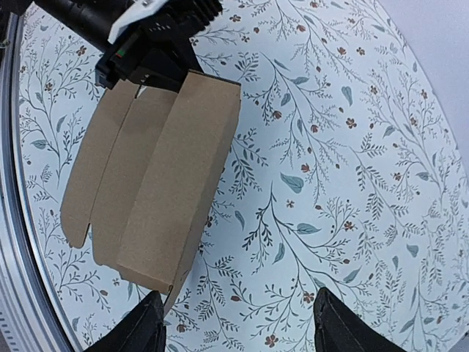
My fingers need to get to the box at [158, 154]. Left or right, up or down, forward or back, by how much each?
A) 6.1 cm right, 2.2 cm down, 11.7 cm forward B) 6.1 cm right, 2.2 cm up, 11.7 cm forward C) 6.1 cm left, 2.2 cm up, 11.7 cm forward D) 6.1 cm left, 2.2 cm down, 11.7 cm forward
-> C)
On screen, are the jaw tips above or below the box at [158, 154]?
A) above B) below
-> B)
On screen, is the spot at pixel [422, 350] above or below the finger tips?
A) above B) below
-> B)
